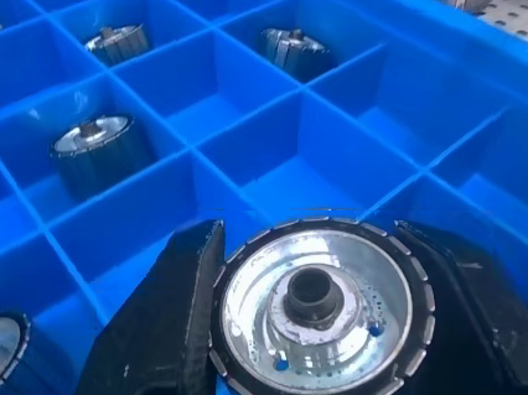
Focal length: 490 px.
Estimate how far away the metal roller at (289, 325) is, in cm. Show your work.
Actual size ≈ 3.5 cm
Edge pixels: (215, 302), (421, 368)
Size in the image = √((421 − 215)² + (368 − 302)²) = 216 px
Distance = focal length × actual size / size in the image = 490 × 3.5 / 216 = 7.9 cm
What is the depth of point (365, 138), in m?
0.172
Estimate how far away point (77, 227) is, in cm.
15.3
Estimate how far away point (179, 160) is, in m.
0.166
